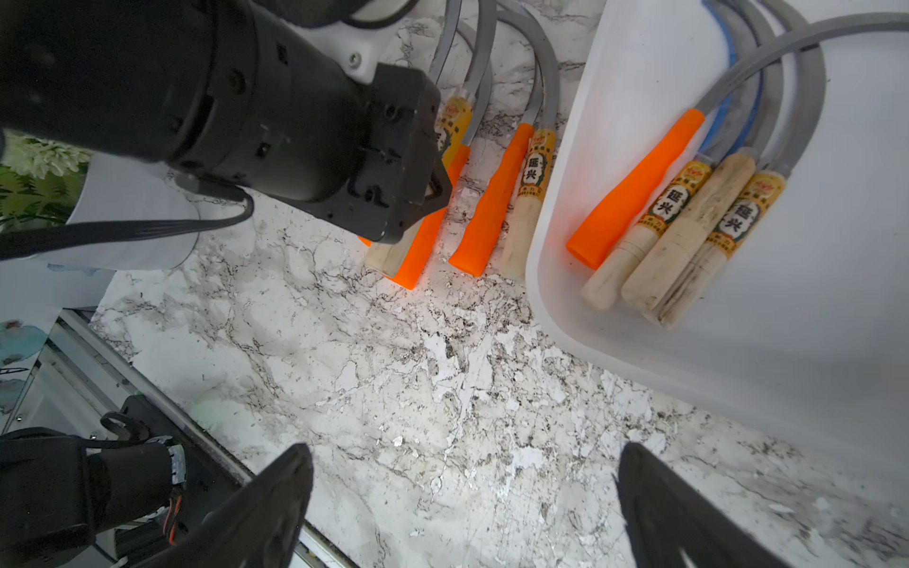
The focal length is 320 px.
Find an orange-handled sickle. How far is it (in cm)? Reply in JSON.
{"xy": [623, 204], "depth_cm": 26.1}
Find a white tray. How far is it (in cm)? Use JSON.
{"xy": [784, 353], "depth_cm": 21.9}
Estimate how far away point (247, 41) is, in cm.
8.9
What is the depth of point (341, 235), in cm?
34.6
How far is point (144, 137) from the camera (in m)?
0.082
